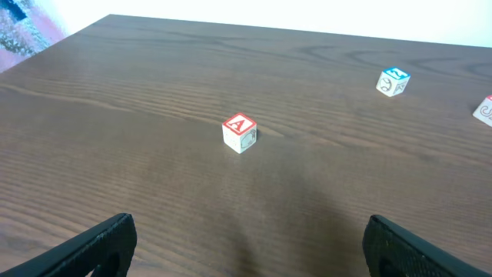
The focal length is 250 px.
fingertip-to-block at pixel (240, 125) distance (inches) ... 8
